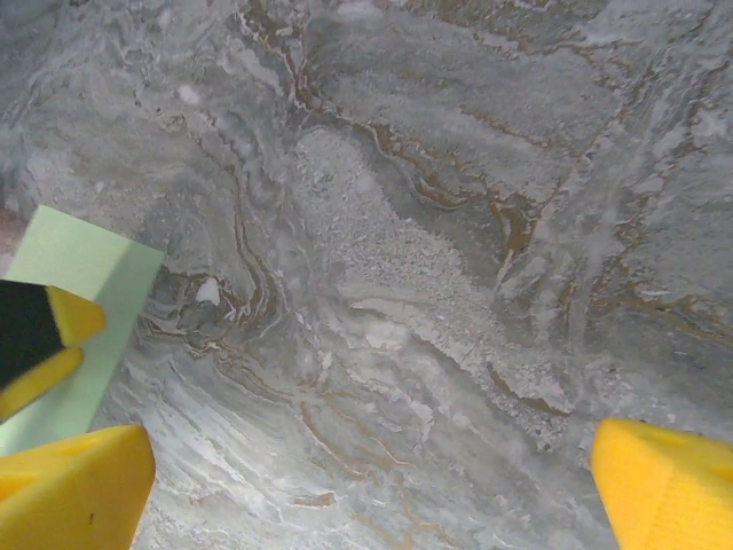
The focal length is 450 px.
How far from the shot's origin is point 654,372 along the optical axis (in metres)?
0.182

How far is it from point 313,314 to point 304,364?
0.095ft

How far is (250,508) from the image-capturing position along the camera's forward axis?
0.245 metres

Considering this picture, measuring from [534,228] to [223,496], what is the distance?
8.84 inches

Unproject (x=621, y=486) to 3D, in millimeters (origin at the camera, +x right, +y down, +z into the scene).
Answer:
(49, 40, 85)

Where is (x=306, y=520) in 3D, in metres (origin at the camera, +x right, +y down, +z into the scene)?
(-0.032, 0.126, 0.229)

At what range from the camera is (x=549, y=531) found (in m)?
0.183

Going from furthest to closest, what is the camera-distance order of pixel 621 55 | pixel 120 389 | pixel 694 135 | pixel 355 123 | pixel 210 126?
pixel 210 126, pixel 120 389, pixel 355 123, pixel 621 55, pixel 694 135

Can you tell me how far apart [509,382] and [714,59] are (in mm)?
176

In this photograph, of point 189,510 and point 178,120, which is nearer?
point 189,510

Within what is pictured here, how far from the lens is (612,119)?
216 millimetres

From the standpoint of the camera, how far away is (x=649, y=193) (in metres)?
0.200

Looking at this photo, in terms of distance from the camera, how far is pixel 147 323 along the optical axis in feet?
1.042

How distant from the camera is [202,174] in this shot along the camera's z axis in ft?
1.097

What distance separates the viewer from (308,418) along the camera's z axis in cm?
24.4

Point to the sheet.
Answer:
(86,287)

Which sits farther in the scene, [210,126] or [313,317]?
[210,126]

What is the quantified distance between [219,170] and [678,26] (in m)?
0.286
